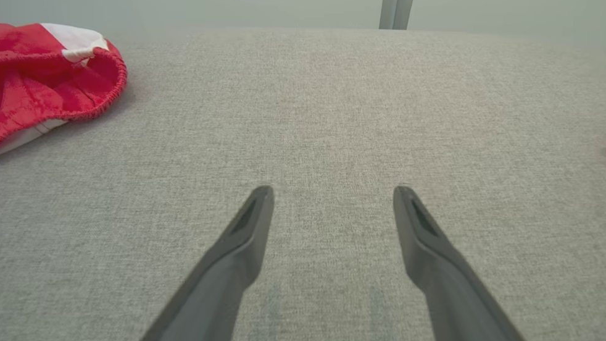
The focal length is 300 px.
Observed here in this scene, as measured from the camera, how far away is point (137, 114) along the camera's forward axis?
0.764 ft

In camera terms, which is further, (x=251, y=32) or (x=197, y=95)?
(x=251, y=32)

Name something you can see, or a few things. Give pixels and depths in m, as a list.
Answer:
- gathered hem [3, 72]: 0.213 m

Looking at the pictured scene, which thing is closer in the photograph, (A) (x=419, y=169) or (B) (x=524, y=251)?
(B) (x=524, y=251)

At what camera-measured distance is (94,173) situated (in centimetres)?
19.2

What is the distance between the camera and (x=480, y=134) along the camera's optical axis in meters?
0.21

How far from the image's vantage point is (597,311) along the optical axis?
127mm

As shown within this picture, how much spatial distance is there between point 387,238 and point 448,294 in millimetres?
91

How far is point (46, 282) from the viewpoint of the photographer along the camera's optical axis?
145 millimetres

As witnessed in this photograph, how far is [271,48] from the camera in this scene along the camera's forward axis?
31.8 cm

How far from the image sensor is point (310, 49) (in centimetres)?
31.5

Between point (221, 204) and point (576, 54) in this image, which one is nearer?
point (221, 204)

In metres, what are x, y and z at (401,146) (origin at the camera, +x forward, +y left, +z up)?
(0.201, -0.067, 0.017)

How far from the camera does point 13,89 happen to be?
0.707ft

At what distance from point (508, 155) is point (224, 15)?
64.6 cm

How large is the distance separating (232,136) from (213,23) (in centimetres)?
56.2

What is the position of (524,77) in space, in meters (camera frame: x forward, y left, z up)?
(0.269, -0.210, 0.088)

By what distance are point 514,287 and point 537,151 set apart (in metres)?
0.11
